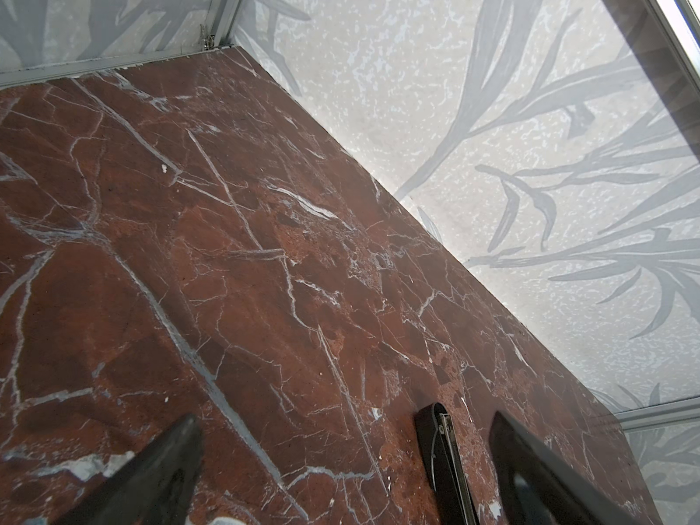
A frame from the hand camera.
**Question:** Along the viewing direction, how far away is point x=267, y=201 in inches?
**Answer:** Roughly 12.6 inches

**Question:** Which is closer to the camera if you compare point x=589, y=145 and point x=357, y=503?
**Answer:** Point x=357, y=503

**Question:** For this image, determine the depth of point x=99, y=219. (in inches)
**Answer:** Roughly 8.0 inches

